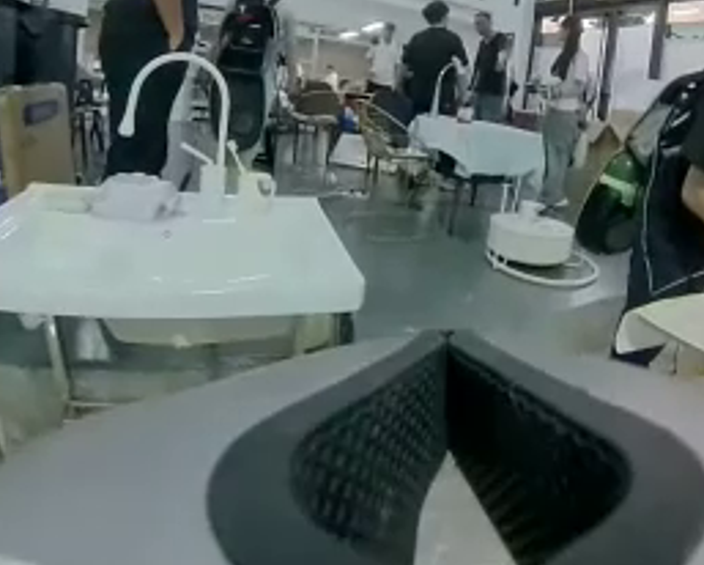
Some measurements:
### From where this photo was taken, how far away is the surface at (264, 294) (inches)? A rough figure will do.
The depth is 24 in.

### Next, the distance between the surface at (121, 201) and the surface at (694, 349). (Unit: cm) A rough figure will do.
It's about 106 cm.

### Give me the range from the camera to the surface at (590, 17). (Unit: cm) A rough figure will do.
407 cm or so.

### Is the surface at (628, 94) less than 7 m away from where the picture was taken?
yep

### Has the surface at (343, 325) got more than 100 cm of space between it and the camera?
nope

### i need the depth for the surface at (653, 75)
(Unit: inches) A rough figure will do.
About 137 in from the camera.

